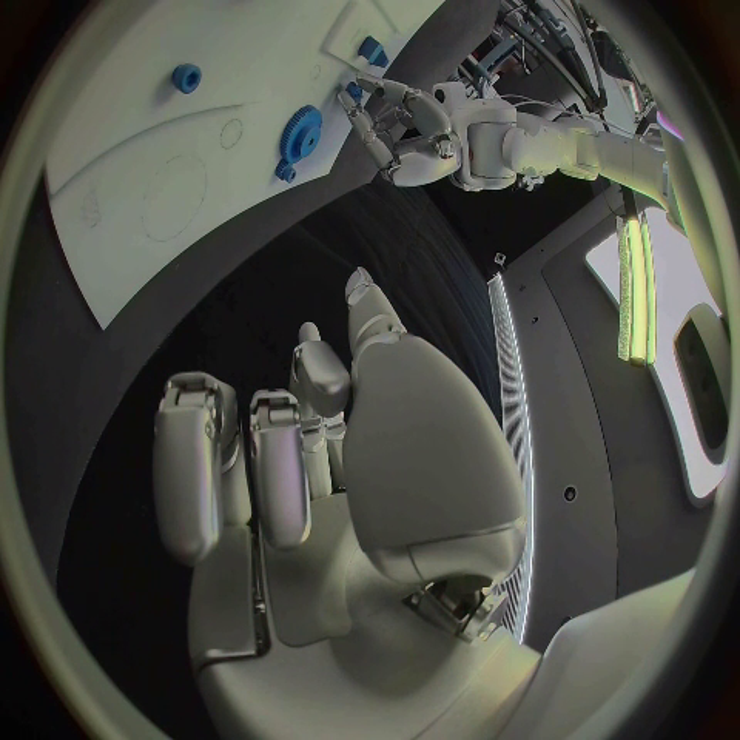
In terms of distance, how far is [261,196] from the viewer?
212 mm

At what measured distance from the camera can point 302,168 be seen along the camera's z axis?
0.818ft

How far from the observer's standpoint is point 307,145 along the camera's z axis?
0.188 meters

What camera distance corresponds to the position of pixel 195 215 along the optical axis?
0.137m

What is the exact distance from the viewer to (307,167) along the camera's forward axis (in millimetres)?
258
